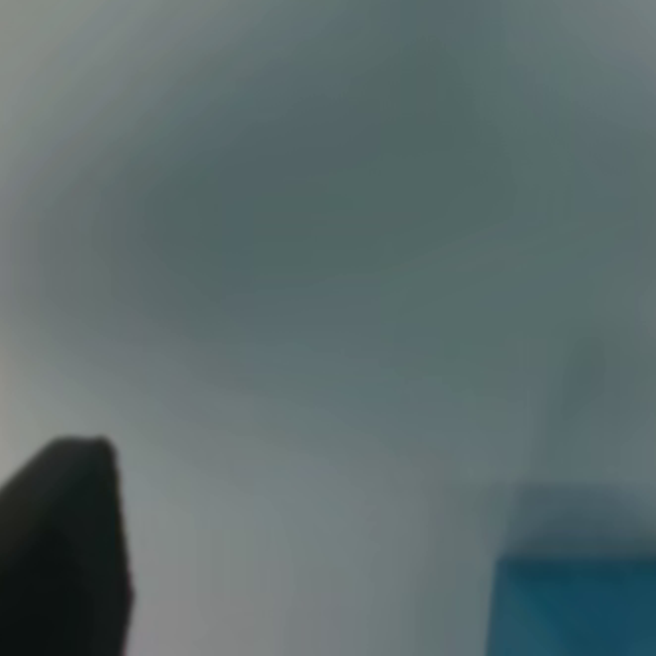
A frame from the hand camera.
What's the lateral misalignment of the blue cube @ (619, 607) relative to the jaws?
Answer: 1.5 in right.
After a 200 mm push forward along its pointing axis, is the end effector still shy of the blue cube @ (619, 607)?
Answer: No.
